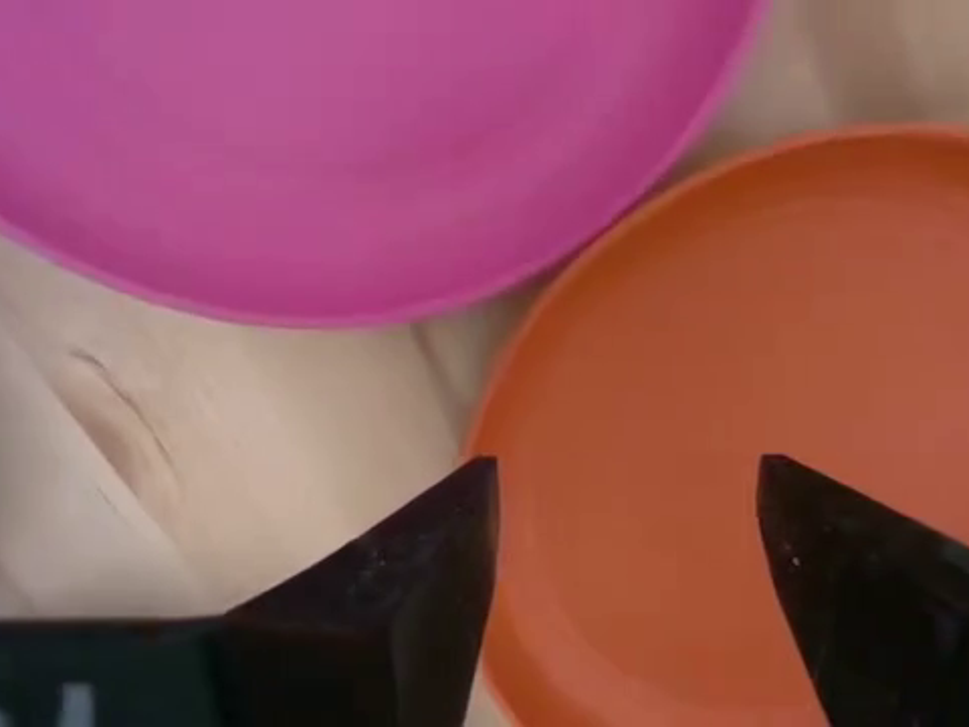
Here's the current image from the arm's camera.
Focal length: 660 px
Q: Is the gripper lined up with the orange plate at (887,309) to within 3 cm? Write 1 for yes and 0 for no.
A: 0
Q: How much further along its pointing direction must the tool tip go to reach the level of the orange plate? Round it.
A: 7 cm.
